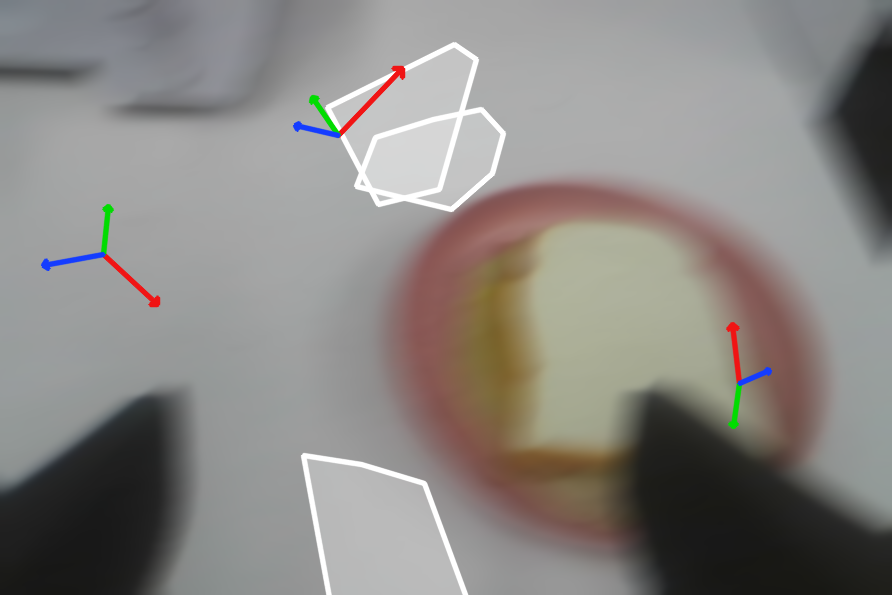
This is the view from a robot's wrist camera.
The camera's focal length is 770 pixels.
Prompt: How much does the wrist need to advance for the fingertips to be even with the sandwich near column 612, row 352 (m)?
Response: 0.211 meters

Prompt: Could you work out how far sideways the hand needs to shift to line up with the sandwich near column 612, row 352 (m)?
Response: right 0.101 meters

